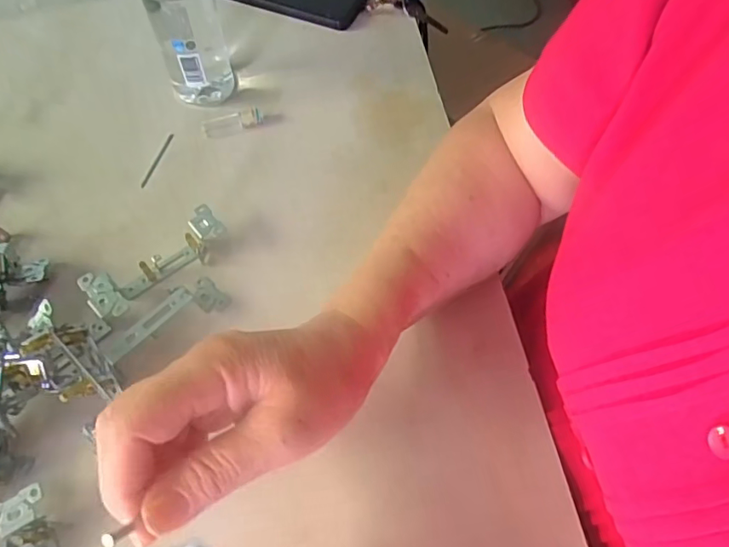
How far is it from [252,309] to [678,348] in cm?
27.7

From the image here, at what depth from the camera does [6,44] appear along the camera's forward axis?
51.8cm

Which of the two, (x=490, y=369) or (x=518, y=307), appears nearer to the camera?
(x=490, y=369)

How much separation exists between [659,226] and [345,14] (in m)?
0.433

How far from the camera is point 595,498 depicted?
312mm

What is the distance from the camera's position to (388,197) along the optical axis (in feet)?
1.435

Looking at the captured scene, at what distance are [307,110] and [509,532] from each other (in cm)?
37.8

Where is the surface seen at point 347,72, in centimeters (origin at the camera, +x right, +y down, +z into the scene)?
(-1.6, -19.5, 50.3)

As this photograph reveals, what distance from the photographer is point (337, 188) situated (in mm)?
437

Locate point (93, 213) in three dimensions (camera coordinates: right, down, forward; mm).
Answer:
(-217, -48, 411)

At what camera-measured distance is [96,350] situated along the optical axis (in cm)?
35.0

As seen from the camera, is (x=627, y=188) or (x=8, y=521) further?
(x=8, y=521)

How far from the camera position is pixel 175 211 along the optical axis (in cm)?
41.6

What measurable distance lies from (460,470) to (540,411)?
69 mm

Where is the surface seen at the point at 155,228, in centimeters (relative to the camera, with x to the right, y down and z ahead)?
(-16.7, -3.6, 41.1)

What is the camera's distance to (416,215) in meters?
0.331

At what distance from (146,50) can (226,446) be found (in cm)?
41.4

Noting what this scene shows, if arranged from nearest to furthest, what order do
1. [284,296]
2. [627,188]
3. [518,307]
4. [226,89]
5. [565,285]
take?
[627,188] < [565,285] < [284,296] < [518,307] < [226,89]

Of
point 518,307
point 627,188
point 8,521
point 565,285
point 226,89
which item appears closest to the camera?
point 627,188

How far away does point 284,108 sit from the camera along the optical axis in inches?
18.97

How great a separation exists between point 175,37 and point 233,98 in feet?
0.267

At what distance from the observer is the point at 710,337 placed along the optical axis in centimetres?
19.9

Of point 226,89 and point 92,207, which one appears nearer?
point 92,207
